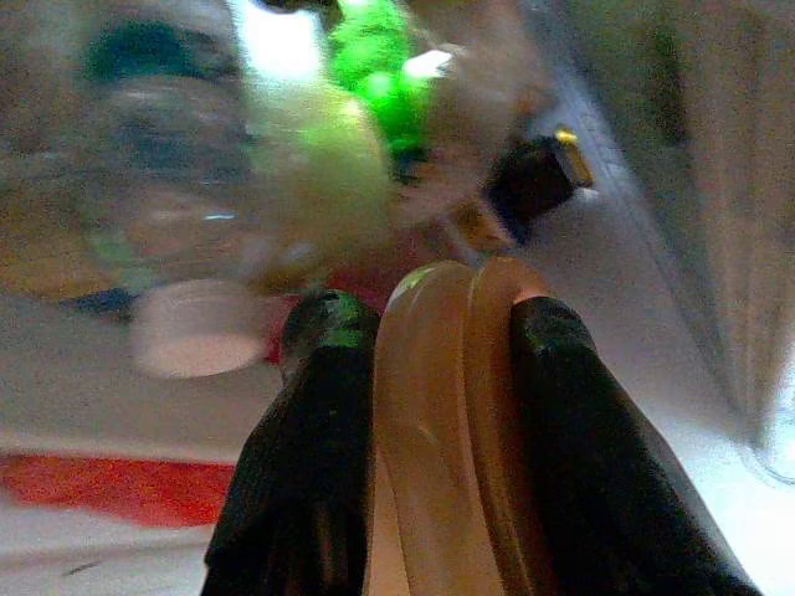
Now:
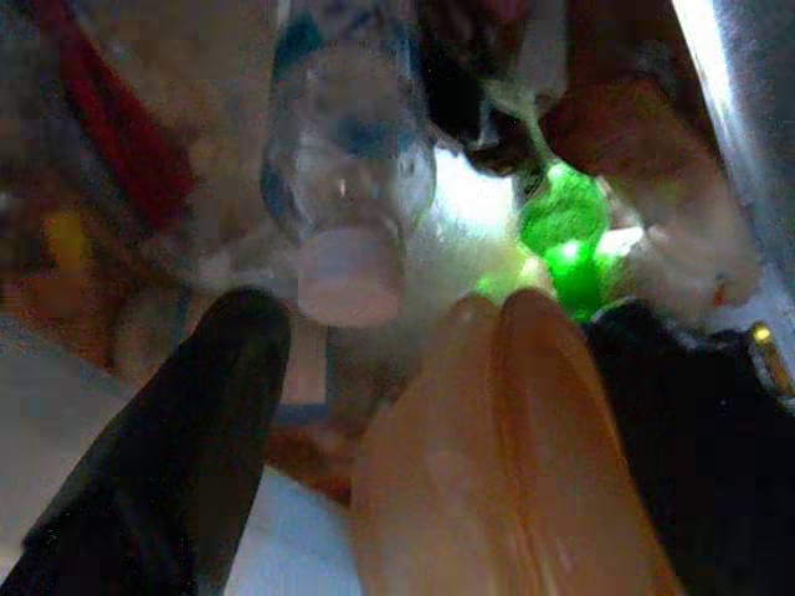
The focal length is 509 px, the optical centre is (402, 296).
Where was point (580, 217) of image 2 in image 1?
[376, 56]
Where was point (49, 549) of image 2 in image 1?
on the gripper
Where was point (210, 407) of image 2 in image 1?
on the gripper
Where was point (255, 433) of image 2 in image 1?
on the gripper
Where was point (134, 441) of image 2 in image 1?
on the gripper
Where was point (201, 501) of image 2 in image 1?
on the gripper
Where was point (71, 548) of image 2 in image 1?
on the gripper
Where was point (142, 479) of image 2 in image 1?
on the gripper
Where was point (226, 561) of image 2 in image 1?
on the gripper
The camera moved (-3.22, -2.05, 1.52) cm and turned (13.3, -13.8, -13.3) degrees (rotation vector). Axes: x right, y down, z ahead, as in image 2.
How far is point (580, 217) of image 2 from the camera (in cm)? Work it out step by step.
Same point in image 1: (376, 56)
Lens distortion: small
With the camera's turn undone = (376, 56) rotated by (-13.3, 13.8, 13.3) degrees = (537, 198)
Shift in x = 537 - 580 = -43 px
Pixels from centre = 537 - 402 = 135 px
Depth = (focal length × move right - pixels from centre × move ahead) / shift = (509 × (-3.22) - 135 × 1.52) / (-43) = (-1638.98 - 205.2) / (-43) = -1844.18 / (-43) = 42.9 cm
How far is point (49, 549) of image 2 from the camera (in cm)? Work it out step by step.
Same point in image 1: it moves with the camera, so can't triangulate
Depth ≈ 5.4 cm
